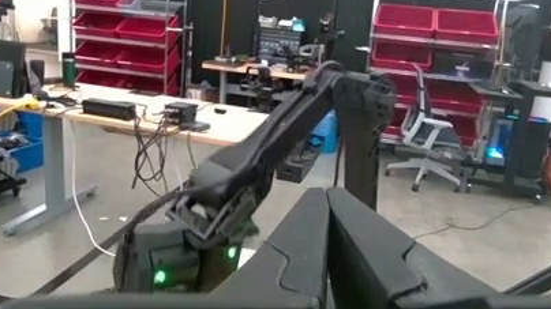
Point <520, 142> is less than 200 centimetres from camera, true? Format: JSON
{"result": false}
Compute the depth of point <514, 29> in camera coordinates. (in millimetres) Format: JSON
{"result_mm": 4372}
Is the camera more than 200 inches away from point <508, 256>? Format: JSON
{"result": false}
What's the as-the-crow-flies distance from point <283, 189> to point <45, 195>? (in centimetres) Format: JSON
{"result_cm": 173.6}
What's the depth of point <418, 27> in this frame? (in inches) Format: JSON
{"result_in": 182.2}
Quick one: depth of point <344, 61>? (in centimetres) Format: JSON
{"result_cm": 503.3}
